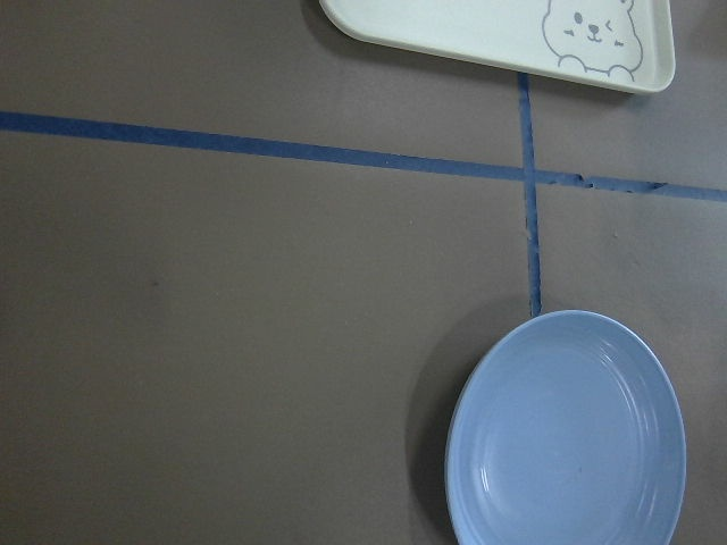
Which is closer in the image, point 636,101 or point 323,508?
point 323,508

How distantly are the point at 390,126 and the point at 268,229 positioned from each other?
109 millimetres

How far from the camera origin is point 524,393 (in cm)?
36.2

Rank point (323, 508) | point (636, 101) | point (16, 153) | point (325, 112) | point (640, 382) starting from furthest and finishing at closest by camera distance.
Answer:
point (636, 101)
point (640, 382)
point (325, 112)
point (323, 508)
point (16, 153)

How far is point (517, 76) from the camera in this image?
0.391 metres

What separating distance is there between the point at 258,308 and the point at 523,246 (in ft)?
0.635

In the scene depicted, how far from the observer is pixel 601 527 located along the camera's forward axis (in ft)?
1.212

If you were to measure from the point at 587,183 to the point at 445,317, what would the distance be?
0.163 meters

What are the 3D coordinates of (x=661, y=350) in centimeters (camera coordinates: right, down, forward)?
(23.6, 5.9, 41.8)

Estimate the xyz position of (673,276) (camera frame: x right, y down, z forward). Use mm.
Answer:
(252, 1, 430)

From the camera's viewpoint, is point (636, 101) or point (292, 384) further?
point (636, 101)

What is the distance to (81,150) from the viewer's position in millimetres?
281

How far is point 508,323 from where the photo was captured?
14.51 inches

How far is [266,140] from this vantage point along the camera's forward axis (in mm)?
318

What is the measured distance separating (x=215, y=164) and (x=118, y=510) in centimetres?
19.3

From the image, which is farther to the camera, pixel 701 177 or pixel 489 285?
pixel 701 177

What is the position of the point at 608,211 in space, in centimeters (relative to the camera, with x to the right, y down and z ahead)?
(19.0, -5.0, 41.1)

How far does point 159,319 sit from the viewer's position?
28.7 cm

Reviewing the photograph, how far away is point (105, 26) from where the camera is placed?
0.291 m

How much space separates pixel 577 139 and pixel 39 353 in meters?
0.385

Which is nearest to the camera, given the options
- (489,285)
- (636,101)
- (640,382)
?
(489,285)

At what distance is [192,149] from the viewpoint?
30.2 centimetres

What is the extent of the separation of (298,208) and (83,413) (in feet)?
0.527
